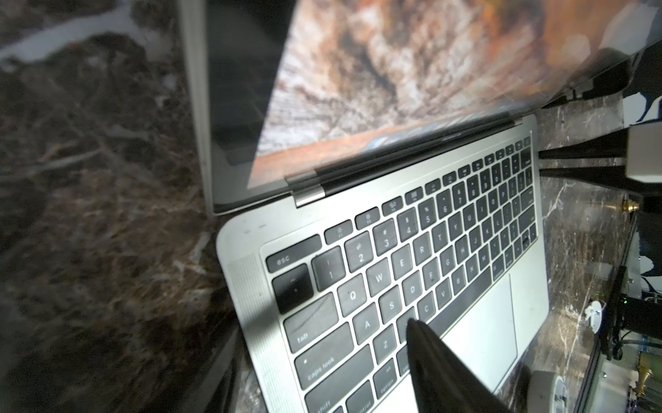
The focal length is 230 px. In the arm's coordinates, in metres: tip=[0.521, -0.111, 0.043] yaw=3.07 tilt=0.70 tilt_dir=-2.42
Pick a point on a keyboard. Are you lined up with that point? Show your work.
Keyboard: pixel (410, 260)
Spot straight below the gripper: (312, 319)
Error right in the picture ≈ 0.068 m
Error up in the picture ≈ 0.017 m
Picture right, in the arm's axes = (cos(yaw), sin(yaw)) = (cos(3.07), sin(3.07)) = (-0.997, 0.072)
Picture up, in the arm's axes = (-sin(yaw), cos(yaw)) = (-0.072, -0.997)
Move = error right · picture right + error up · picture up = 0.068 · (-0.997, 0.072) + 0.017 · (-0.072, -0.997) = (-0.069, -0.012) m
New position = tip + move = (0.521, -0.111) + (-0.069, -0.012) = (0.452, -0.123) m
Distance to move = √((-0.069)² + (-0.012)²) = 0.070 m
Lined up (within 0.02 m)? 0.070 ≥ 0.02, so no
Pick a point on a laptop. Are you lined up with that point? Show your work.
Laptop: pixel (371, 177)
Spot straight below the gripper: (312, 319)
Error right in the picture ≈ 0.037 m
Error up in the picture ≈ 0.063 m
Picture right, in the arm's axes = (cos(yaw), sin(yaw)) = (cos(3.07), sin(3.07)) = (-0.997, 0.072)
Picture up, in the arm's axes = (-sin(yaw), cos(yaw)) = (-0.072, -0.997)
Move = error right · picture right + error up · picture up = 0.037 · (-0.997, 0.072) + 0.063 · (-0.072, -0.997) = (-0.041, -0.060) m
New position = tip + move = (0.521, -0.111) + (-0.041, -0.060) = (0.480, -0.171) m
Distance to move = √((-0.041)² + (-0.060)²) = 0.073 m
Lined up (within 0.02 m)? 0.073 ≥ 0.02, so no
